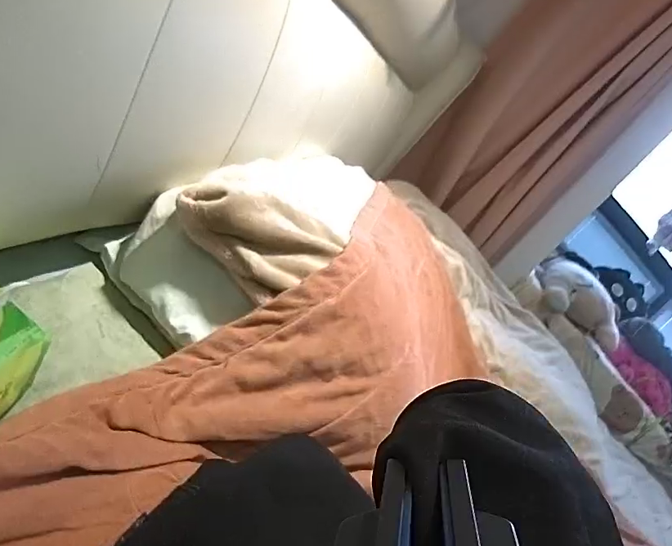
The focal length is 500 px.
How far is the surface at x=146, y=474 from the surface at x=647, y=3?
Around 1779 mm.
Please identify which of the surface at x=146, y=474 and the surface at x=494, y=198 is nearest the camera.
The surface at x=146, y=474.
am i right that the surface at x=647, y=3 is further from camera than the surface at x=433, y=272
Yes.
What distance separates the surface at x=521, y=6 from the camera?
Around 1396 mm.
